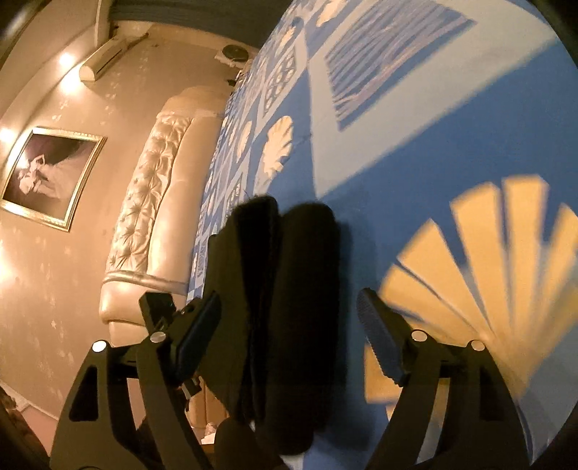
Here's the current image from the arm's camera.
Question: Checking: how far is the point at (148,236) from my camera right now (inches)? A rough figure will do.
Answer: roughly 43 inches

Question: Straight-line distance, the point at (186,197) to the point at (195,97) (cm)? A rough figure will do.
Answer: roughly 95 centimeters

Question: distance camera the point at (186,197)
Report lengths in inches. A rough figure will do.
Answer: roughly 48 inches

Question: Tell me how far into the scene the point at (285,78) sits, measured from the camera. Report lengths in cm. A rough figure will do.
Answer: roughly 36 centimeters

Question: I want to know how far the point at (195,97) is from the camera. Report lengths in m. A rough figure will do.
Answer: roughly 1.45 meters

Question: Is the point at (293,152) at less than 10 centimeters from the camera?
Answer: no

